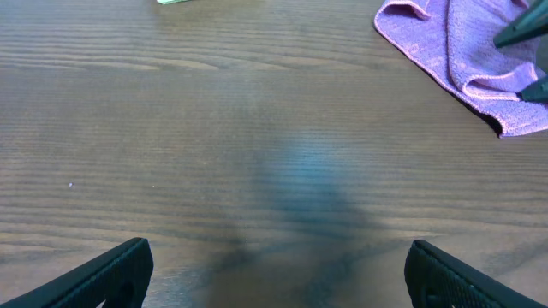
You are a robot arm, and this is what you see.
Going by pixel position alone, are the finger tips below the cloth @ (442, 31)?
Yes.
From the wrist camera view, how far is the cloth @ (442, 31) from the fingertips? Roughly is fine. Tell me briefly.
The straight-line distance between the gripper tips and the cloth @ (442, 31) is 14 in.
